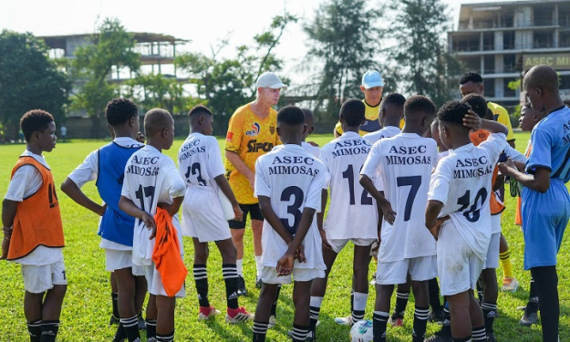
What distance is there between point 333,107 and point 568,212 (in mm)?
64160

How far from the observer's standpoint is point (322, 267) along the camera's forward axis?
5293 mm

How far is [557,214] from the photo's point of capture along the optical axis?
5090mm

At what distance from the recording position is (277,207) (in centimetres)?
520

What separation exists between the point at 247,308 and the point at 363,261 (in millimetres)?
1702

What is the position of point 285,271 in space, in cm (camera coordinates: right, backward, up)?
(1, -510, -82)

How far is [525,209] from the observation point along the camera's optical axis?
5227 mm

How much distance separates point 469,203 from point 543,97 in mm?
1129

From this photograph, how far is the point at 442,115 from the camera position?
5016 millimetres

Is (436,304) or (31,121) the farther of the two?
(436,304)

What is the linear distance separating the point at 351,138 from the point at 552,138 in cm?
182

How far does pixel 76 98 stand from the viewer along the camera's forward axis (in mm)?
76062

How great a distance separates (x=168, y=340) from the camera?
17.0 ft

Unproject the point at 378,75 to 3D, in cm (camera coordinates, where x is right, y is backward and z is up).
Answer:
(120, -807, 123)

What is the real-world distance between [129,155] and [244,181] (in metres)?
2.53

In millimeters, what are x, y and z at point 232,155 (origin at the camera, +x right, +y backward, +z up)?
(-644, -7633, 189)

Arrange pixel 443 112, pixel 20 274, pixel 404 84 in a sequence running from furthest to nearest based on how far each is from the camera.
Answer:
pixel 404 84 > pixel 20 274 > pixel 443 112

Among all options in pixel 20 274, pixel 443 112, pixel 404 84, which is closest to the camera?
pixel 443 112

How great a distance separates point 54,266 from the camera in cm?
545

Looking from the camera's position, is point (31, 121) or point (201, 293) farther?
point (201, 293)

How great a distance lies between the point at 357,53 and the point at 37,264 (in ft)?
231

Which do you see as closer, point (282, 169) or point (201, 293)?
point (282, 169)

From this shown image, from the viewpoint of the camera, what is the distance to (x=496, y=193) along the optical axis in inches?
253
